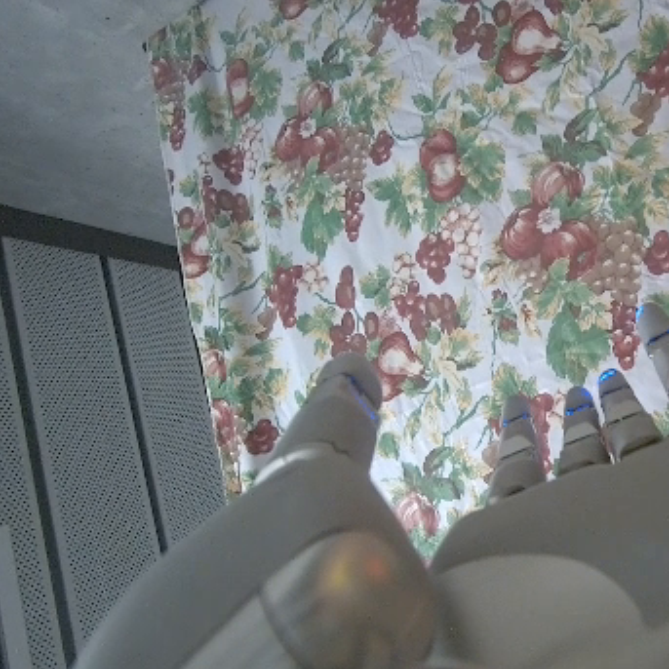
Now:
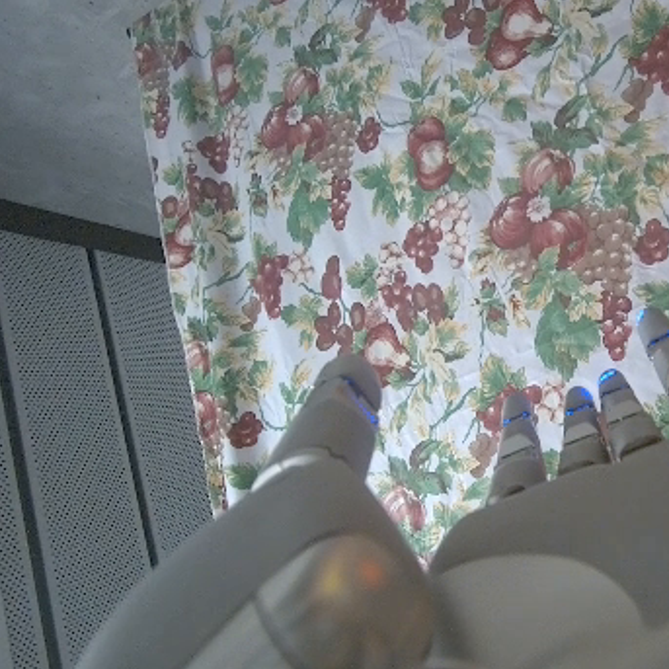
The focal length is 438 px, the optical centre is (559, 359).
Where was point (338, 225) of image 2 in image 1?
[352, 236]
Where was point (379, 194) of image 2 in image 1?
[391, 205]
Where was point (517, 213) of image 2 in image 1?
[528, 225]
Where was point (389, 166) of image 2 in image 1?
[401, 178]
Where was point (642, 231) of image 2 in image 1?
[651, 242]
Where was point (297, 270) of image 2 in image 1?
[311, 280]
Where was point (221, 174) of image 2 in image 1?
[236, 186]
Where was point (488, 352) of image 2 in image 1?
[500, 360]
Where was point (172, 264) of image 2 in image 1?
[189, 274]
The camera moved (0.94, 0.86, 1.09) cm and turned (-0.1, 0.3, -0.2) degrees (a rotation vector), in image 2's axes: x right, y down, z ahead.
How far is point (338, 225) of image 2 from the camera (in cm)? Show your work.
Match in image 1: (352, 236)
Lens distortion: small, but non-square pixels can throw off triangulation
Depth ≈ 60.4 cm
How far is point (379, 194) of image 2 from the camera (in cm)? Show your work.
Match in image 1: (391, 205)
Lens distortion: small, but non-square pixels can throw off triangulation
Depth ≈ 58.8 cm
